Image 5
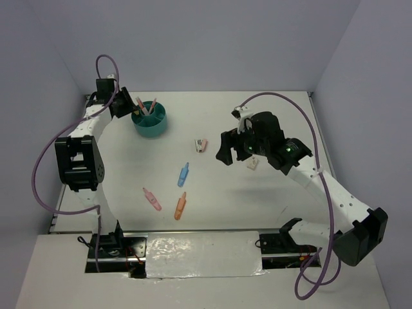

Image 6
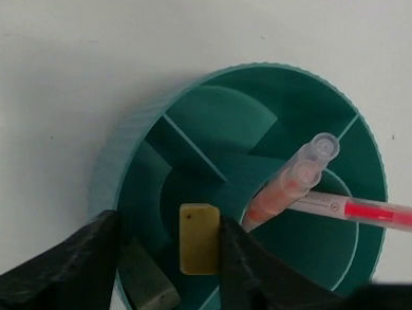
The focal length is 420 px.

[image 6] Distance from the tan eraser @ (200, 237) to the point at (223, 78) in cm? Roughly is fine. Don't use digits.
nine centimetres
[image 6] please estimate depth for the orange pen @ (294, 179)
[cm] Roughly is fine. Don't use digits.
thirteen centimetres
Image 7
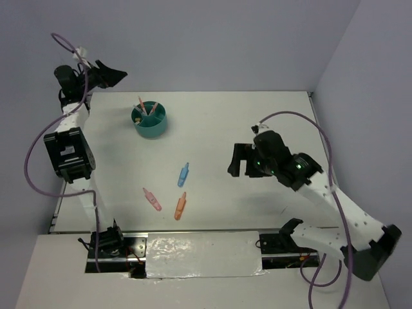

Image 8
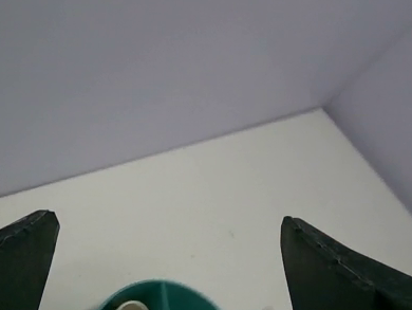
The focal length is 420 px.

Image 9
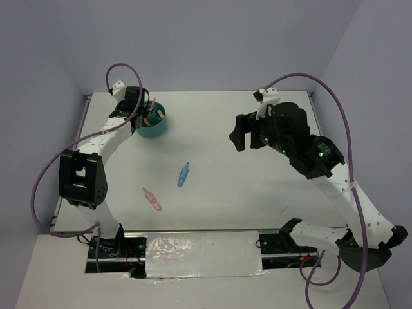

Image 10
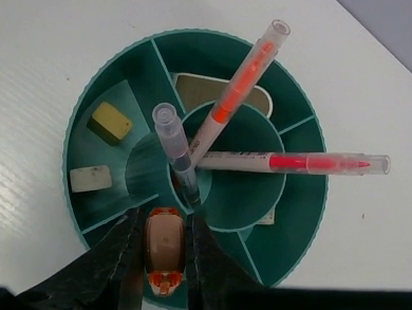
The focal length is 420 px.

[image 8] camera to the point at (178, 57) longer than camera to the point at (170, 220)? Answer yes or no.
no
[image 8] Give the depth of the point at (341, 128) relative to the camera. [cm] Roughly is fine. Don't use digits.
one hundred three centimetres
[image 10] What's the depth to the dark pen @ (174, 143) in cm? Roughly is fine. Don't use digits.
fifteen centimetres
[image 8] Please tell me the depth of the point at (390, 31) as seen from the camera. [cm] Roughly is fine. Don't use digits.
eighty-two centimetres
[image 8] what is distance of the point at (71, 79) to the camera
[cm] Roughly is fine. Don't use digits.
thirty-three centimetres
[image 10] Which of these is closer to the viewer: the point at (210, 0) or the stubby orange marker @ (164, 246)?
the stubby orange marker @ (164, 246)
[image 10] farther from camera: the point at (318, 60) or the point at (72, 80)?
the point at (318, 60)
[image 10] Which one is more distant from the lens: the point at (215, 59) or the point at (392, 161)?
the point at (392, 161)
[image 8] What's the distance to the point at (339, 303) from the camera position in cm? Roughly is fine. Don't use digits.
nine centimetres
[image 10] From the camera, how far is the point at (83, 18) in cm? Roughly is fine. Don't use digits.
thirty centimetres
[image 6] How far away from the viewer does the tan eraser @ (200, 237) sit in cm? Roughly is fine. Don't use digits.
fourteen centimetres
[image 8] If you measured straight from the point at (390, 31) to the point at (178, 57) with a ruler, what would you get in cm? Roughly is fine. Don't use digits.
fifty-eight centimetres
